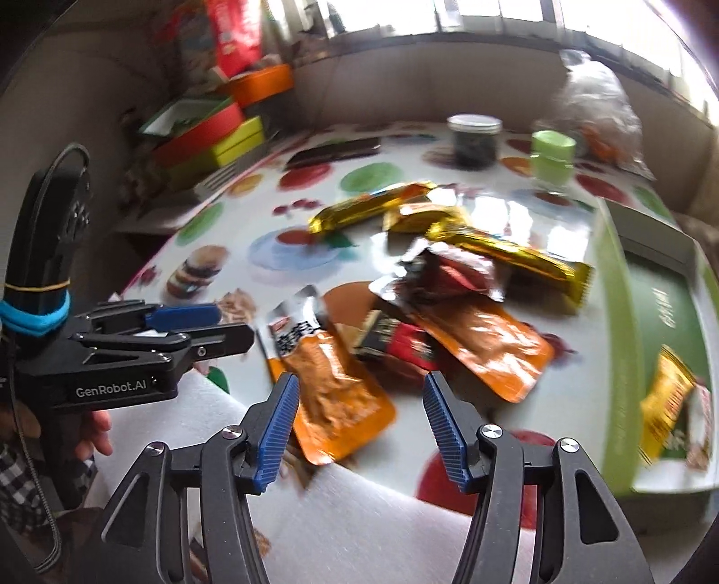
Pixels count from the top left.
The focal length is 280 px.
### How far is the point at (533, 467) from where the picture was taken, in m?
0.060 m

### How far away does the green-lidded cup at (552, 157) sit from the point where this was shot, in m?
0.218 m

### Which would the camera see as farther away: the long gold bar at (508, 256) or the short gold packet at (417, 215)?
the short gold packet

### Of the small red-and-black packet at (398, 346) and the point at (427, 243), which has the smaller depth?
the small red-and-black packet at (398, 346)

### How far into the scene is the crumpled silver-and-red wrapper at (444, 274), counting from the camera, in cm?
15.8 cm

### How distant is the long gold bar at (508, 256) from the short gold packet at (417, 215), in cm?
8.4 cm

